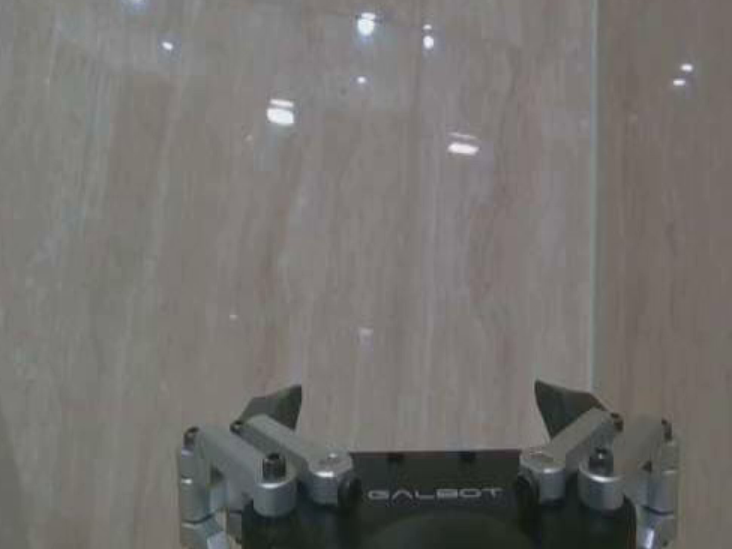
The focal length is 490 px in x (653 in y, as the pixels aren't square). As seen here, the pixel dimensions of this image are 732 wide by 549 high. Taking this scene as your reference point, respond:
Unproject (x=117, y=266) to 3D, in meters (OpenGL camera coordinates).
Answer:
(-0.215, 0.006, -0.436)

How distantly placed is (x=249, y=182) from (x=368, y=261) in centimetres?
12.1

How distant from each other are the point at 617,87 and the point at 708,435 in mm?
258

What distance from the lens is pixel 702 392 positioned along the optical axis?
30.0 centimetres

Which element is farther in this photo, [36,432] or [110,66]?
[110,66]

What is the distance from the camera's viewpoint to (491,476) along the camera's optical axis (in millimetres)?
132

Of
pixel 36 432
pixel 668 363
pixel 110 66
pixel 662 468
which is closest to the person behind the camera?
pixel 662 468

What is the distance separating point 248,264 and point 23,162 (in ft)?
0.69

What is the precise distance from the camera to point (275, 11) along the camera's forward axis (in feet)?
1.56

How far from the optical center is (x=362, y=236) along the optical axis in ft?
1.46

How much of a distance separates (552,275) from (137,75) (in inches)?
16.26

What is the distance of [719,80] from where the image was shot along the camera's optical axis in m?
0.30

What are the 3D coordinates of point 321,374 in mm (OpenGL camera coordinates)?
(-38, -65, -430)

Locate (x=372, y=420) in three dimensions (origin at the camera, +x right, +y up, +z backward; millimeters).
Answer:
(6, -95, -428)

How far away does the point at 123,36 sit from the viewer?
46.3cm

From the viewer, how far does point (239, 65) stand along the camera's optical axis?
18.25 inches

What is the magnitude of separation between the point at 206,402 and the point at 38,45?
29.4cm

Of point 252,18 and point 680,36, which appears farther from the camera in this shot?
point 252,18

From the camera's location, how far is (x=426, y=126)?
0.46 meters

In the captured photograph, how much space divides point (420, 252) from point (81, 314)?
29.6 cm

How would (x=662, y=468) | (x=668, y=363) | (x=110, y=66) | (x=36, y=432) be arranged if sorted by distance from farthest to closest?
(x=110, y=66) > (x=36, y=432) > (x=668, y=363) > (x=662, y=468)

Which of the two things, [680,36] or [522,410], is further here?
[522,410]

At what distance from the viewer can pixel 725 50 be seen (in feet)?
0.99
